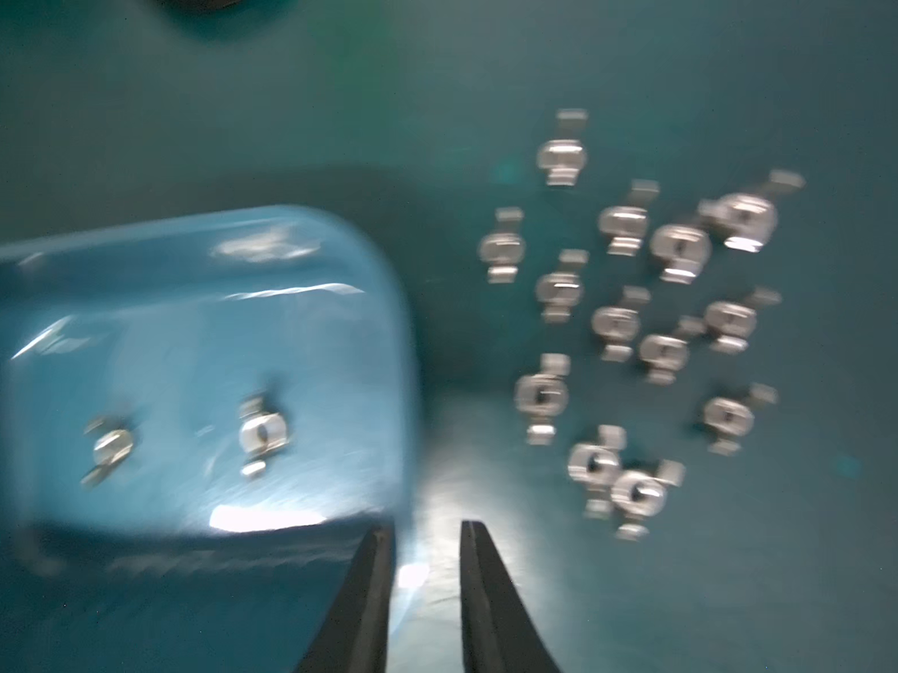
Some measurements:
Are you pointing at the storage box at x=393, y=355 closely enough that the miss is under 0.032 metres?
yep
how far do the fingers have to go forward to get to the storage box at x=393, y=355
Close to 11.8 centimetres.
